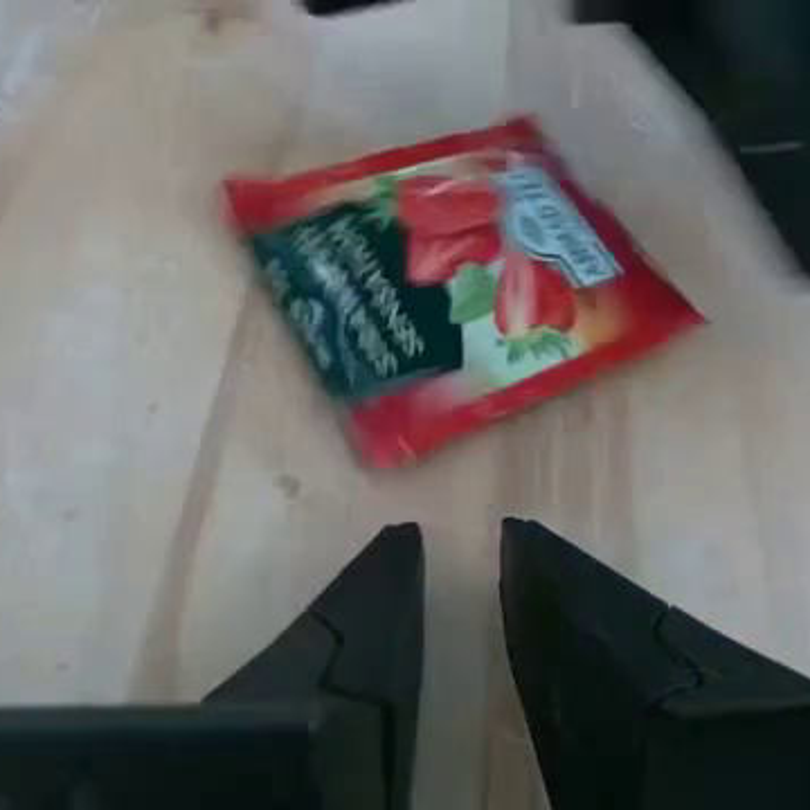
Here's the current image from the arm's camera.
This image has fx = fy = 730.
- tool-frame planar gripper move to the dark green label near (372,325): left: 13 mm, then up: 28 mm
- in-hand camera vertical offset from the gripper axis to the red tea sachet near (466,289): up: 32 mm
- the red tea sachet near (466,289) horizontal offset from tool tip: right: 4 mm
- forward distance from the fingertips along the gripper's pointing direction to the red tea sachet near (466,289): 31 mm
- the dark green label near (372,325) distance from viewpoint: 120 mm
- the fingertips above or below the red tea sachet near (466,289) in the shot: below
